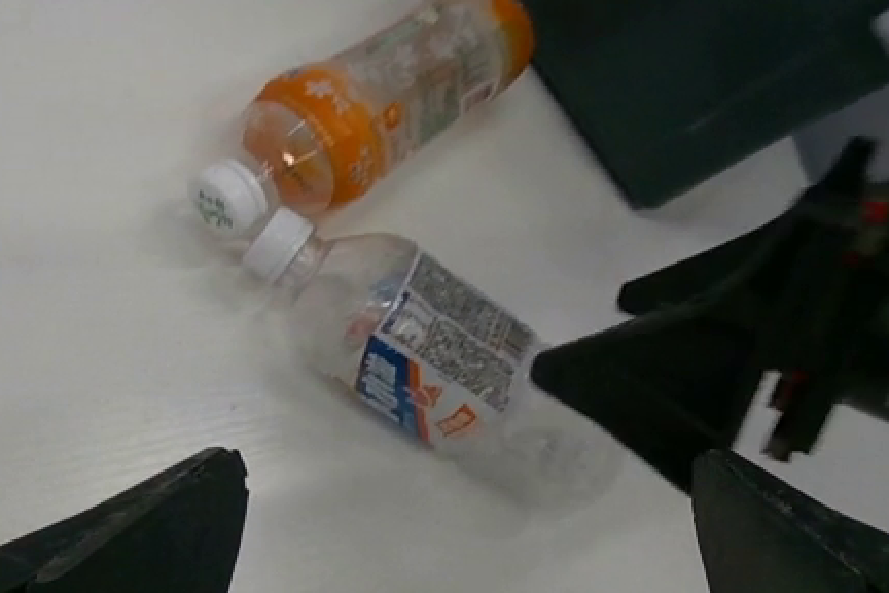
Can you estimate how wide the labelled bottle at pixel x=334, y=124 actually is? Round it.
Answer:
~5 centimeters
Estimate the distance from the camera to the labelled bottle at pixel x=334, y=124. Round it.
Answer:
~34 centimeters
